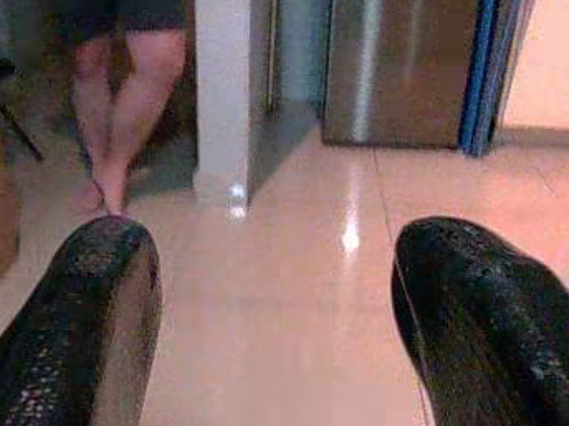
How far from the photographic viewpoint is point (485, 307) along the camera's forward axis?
0.253 ft

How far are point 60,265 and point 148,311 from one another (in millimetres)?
18

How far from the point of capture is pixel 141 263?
9.0 centimetres

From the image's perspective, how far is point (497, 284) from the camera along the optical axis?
79mm

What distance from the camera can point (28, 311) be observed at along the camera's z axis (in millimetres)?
73

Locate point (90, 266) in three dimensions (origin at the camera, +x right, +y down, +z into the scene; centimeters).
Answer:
(-2.3, 0.6, 7.8)

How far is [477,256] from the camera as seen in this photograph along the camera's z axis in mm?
86

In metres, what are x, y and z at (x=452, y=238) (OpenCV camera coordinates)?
(0.022, 0.003, 0.093)

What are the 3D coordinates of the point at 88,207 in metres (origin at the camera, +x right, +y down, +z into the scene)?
(-0.508, -0.015, 1.712)

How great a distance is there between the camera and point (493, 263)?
83mm

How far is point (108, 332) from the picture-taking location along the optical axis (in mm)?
72

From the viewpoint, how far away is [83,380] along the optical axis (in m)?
0.063

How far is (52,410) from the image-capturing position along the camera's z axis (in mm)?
59
